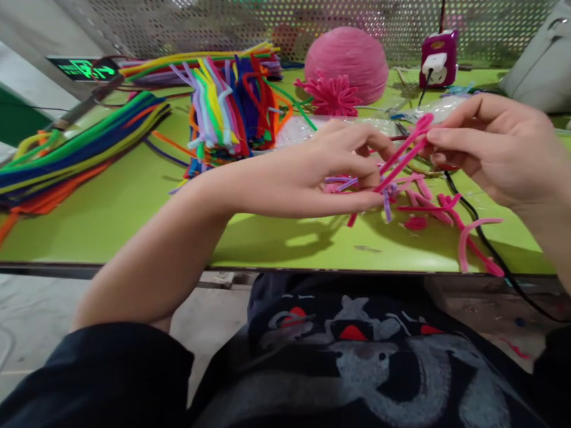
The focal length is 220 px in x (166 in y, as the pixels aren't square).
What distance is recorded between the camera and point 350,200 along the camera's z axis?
0.144 meters

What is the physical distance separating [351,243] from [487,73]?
0.607 meters

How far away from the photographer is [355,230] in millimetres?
244

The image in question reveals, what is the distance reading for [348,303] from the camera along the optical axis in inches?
11.05

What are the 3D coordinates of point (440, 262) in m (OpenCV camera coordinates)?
(0.162, 0.069, 0.195)

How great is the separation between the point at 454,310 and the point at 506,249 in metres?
0.913

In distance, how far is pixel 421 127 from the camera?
0.543ft

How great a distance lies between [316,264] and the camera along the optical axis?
232 mm

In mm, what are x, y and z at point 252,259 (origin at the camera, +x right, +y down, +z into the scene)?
(-35, 68, 258)

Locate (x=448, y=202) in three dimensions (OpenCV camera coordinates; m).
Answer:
(0.205, -0.020, 0.234)

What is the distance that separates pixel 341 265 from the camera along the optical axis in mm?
223

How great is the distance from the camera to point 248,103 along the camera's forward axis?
0.372m

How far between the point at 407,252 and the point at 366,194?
0.122m

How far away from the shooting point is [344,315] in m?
0.256

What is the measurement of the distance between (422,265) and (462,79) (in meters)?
0.553

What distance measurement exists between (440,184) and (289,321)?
0.310m

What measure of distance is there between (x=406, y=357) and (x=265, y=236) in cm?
20.7

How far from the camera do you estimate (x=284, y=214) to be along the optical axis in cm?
14.7
